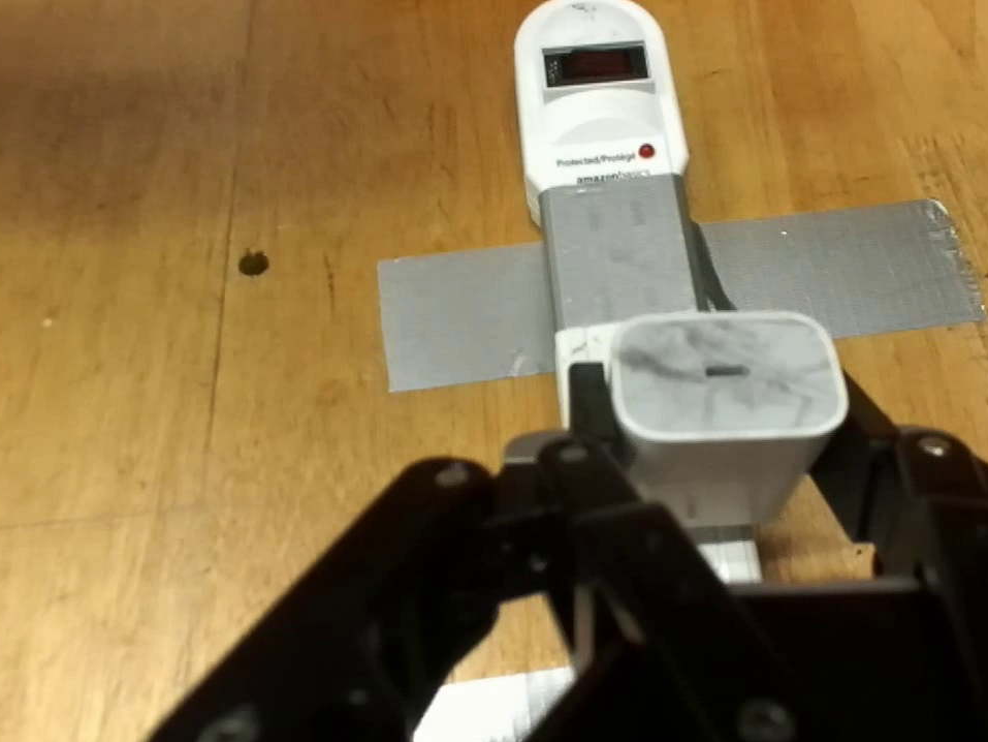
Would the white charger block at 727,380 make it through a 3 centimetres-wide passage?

no

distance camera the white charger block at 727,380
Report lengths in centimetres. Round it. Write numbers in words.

fourteen centimetres

